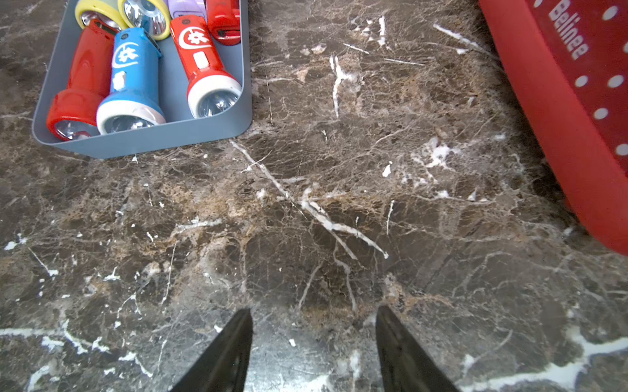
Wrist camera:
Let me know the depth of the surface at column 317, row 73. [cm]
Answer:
23 centimeters
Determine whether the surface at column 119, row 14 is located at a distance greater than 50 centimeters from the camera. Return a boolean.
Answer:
false
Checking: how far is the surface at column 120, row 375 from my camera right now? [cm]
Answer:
17 centimeters
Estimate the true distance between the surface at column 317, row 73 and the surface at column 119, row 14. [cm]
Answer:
22 centimeters
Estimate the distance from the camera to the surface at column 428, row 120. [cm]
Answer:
20 centimeters
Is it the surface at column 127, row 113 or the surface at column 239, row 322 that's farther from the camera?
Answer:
the surface at column 127, row 113
